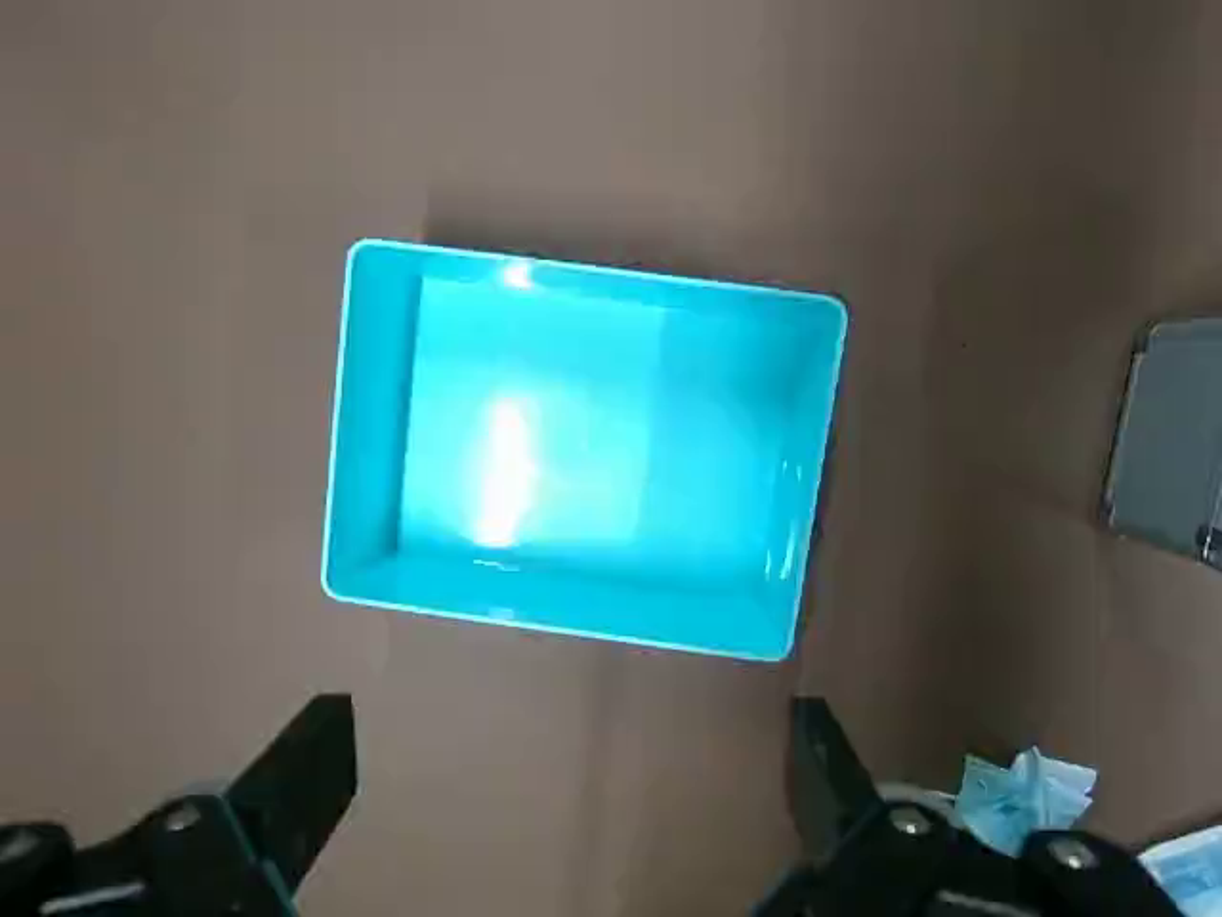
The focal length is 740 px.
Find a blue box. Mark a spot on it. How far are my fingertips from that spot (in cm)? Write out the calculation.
Where the fingertips would meet: pixel (575, 709), depth ≈ 15.6 cm
Blue box: pixel (583, 447), depth ≈ 57.6 cm
Ahead = object depth − fingertip depth = 57.6 − 15.6 = 42.0 cm
Right of the fingertips ≈ -1.6 cm
Down from the fingertips ≈ -6.7 cm
Total distance = √(ahead² + right² + down²) = √(42.0² + (-1.6)² + (-6.7)²) = 42.6 cm
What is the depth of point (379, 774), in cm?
62.0
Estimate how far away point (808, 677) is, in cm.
59.4
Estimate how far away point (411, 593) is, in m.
0.52
